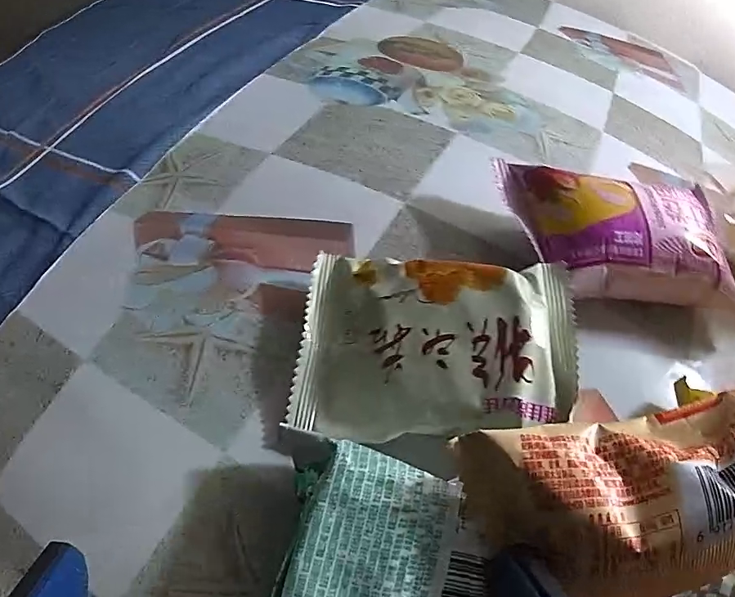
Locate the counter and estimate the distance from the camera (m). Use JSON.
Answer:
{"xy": [90, 433], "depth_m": 0.146}

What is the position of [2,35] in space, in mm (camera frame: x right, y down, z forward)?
(-698, -608, 740)

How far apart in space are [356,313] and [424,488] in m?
0.060

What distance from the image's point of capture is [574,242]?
0.539 feet

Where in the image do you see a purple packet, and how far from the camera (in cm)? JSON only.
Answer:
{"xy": [613, 229], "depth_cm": 16.2}

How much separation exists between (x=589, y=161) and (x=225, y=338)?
0.652ft

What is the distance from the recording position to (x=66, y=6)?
63.0 cm

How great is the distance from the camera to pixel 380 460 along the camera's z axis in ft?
0.394

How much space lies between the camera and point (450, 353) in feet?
0.468

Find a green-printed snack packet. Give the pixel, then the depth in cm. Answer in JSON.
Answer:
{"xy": [368, 581], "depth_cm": 10.3}

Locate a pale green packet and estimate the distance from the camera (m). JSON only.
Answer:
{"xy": [429, 356], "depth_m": 0.144}

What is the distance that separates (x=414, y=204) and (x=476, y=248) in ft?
0.105

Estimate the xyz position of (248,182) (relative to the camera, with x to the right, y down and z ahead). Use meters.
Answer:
(-0.051, -0.052, 0.215)

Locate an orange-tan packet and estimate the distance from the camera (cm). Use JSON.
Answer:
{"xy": [638, 499], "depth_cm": 9.9}

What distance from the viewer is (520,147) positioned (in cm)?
23.8

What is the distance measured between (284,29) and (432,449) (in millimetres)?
293

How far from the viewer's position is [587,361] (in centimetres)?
17.1

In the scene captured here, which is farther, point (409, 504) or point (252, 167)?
point (252, 167)

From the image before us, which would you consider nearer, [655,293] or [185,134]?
[655,293]

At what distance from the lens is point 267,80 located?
26.7cm

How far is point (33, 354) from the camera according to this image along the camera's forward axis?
163mm

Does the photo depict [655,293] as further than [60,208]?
No
